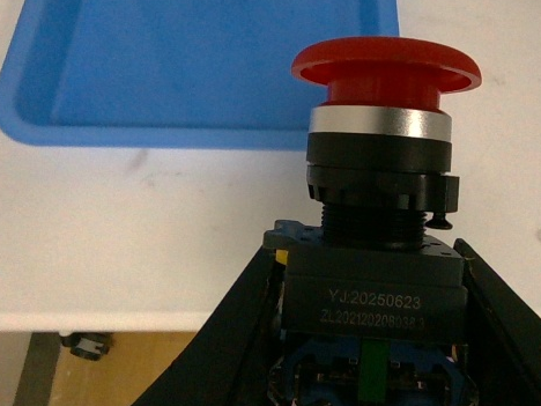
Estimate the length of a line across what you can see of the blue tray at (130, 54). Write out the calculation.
Real span ≈ 25.8 cm
Edge pixels: (26, 2), (394, 2)
Apparent span = 394 − 26 = 368 px
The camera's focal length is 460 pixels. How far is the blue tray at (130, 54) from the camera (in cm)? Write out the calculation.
Distance = focal length × real span / apparent span = 460 × 25.8 / 368 = 32.2 cm
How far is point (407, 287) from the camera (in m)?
0.08
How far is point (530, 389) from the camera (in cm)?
6.4
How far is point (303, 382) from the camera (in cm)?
7.7
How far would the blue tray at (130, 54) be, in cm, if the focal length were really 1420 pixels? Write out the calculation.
Distance = focal length × real span / apparent span = 1420 × 25.8 / 368 = 99.6 cm
